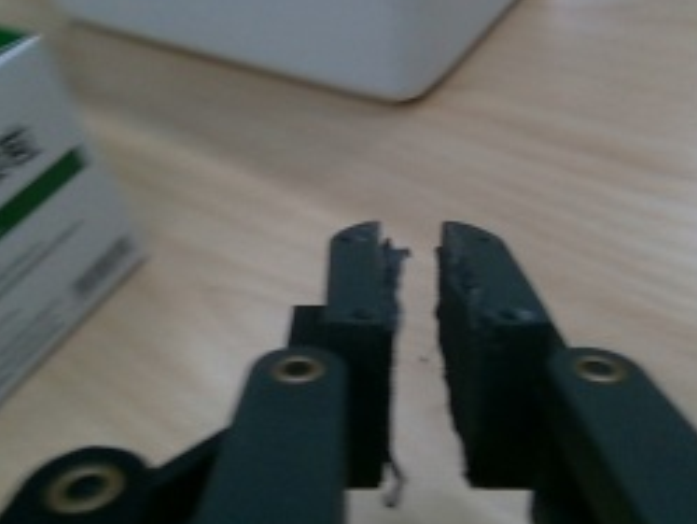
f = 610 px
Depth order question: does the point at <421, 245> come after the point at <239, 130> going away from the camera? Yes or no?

No

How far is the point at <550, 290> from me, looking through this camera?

Approximately 165 mm

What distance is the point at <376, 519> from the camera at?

Approximately 130 mm

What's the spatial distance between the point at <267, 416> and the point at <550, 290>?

Approximately 120 mm

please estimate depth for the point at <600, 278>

Approximately 166 mm

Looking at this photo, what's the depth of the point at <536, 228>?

Approximately 181 mm

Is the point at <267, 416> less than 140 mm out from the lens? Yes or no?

Yes

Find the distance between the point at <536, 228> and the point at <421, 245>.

Approximately 35 mm

